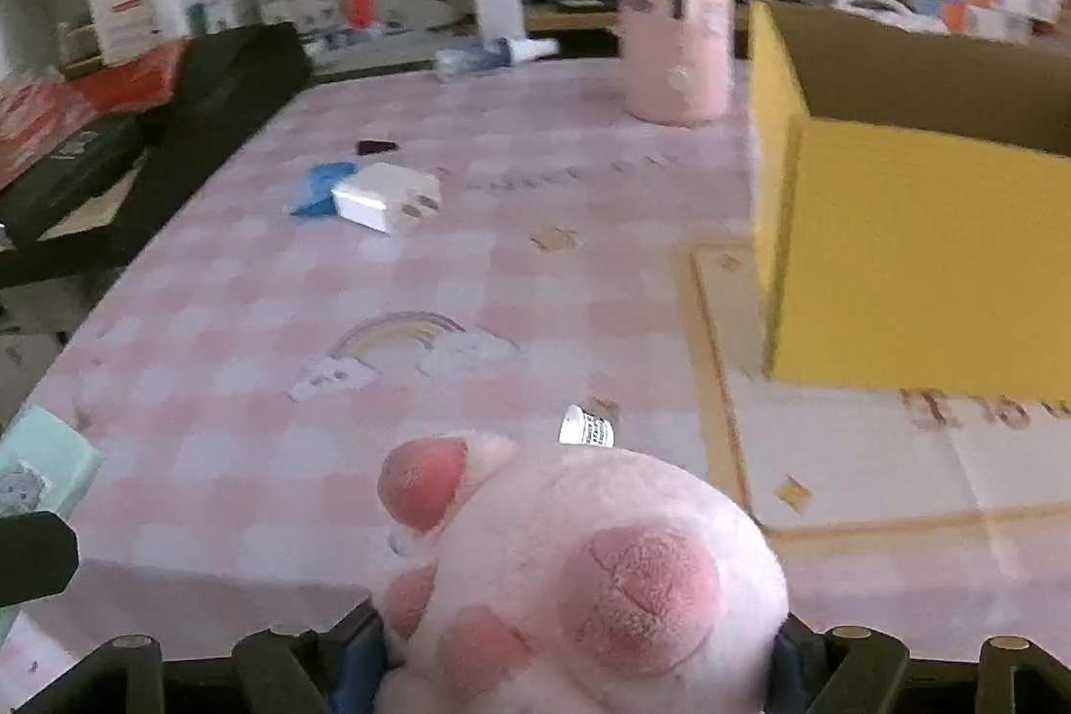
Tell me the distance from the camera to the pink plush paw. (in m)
0.091 m.
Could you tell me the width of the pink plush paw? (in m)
0.021 m.
